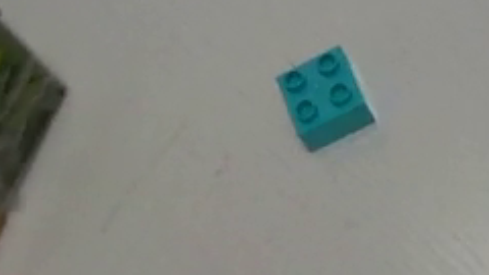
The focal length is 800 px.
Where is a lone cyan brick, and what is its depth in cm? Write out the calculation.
Pixel: (327, 98)
Opposite edges: (306, 61), (341, 137)
Span in the image = sqrt((341 - 306)^2 + (137 - 61)^2) = 84 px
True span ≈ 3.6 cm
Depth = focal length * true span / span in the image = 800 * 3.6 / 84 = 34.3 cm
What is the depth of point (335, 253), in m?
0.337
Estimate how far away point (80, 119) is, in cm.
40.6
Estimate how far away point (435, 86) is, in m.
0.341
